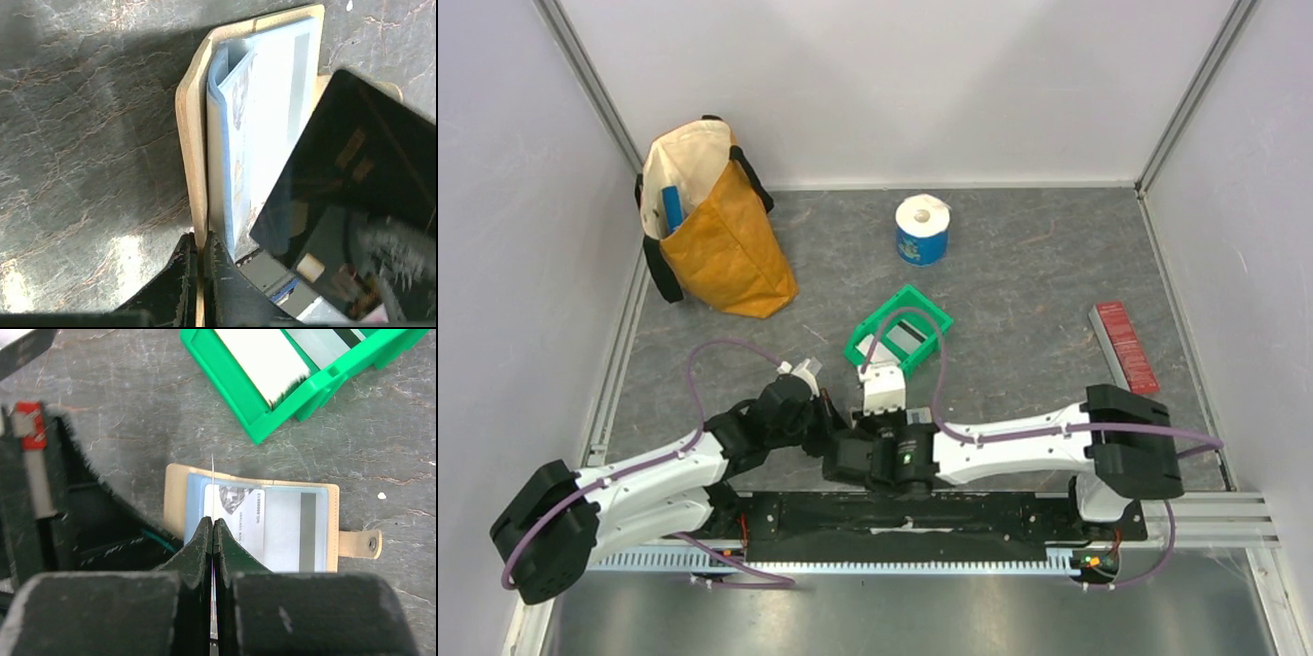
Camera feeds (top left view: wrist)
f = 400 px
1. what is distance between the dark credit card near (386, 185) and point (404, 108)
2.3 centimeters
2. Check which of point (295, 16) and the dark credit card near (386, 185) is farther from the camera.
Point (295, 16)
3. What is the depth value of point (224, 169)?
12.7 centimeters
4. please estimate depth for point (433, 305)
11.2 centimeters
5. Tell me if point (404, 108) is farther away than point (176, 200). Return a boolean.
False
